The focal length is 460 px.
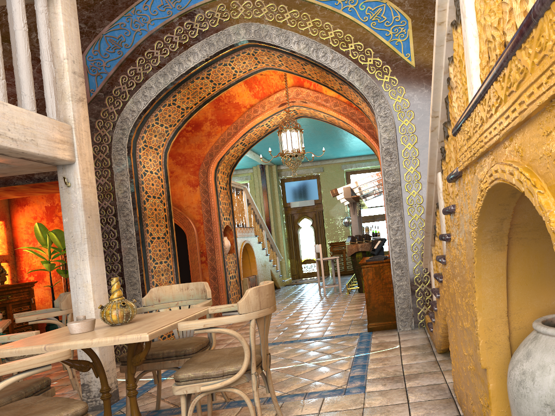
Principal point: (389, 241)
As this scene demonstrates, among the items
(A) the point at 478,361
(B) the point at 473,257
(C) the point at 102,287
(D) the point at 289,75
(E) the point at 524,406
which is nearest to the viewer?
(E) the point at 524,406

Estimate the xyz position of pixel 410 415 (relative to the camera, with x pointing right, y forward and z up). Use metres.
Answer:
(0.19, 3.61, -1.37)

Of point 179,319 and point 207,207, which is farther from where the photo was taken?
point 207,207

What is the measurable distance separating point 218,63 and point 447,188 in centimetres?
485

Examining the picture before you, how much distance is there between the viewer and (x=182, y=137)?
32.2 ft

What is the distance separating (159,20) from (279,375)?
17.6 feet

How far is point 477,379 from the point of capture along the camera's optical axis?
8.97 ft

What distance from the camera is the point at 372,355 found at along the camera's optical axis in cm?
552

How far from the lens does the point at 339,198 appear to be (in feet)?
40.7

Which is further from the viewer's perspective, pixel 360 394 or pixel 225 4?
pixel 225 4

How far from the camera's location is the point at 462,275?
2.92 metres

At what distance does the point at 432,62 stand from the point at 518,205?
16.9 ft

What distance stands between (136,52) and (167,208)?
240 cm

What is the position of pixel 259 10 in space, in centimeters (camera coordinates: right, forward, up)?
(-192, 664, 332)

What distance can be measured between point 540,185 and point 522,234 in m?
1.00

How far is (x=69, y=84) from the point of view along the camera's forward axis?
4536mm

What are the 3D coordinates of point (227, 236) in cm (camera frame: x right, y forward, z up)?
(-376, 1077, 10)

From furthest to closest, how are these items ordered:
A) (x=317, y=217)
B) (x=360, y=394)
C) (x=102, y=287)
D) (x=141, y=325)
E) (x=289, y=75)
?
1. (x=317, y=217)
2. (x=289, y=75)
3. (x=102, y=287)
4. (x=360, y=394)
5. (x=141, y=325)

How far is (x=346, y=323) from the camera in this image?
7692 millimetres

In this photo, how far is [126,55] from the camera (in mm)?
6606

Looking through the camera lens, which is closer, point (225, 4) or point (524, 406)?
point (524, 406)

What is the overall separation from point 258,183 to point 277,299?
6680mm

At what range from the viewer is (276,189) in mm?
17290
